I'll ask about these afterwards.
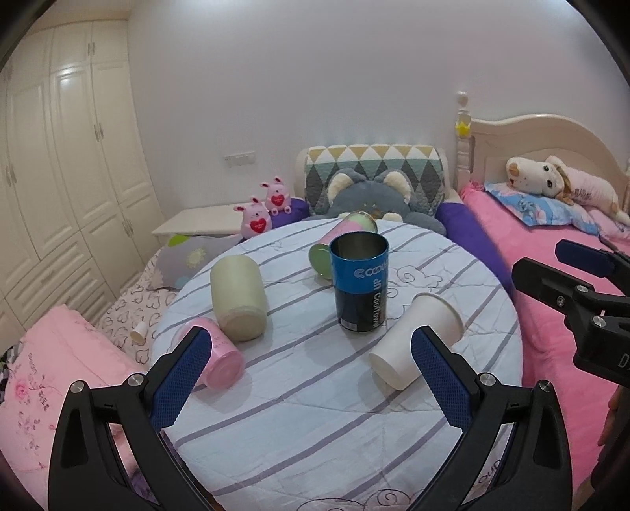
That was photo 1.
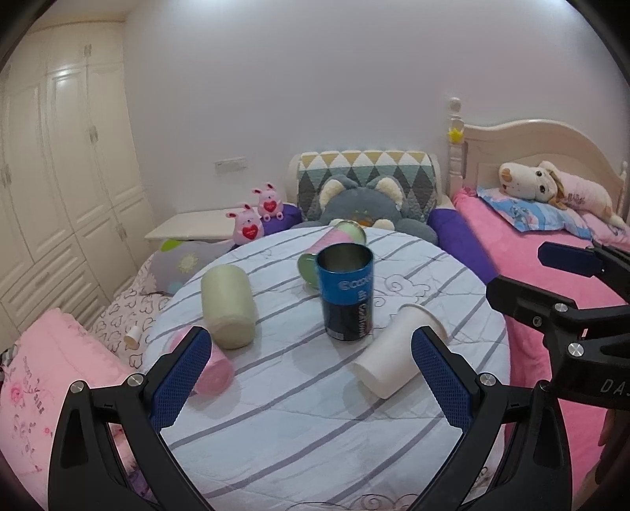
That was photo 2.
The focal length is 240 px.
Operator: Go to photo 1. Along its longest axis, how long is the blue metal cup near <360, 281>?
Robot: 0.120 metres.
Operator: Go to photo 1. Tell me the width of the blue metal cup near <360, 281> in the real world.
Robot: 0.060 metres.
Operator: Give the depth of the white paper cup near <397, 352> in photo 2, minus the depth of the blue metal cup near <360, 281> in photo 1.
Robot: -0.039 metres.
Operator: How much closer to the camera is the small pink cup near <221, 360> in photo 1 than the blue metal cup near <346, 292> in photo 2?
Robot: 0.033 metres.
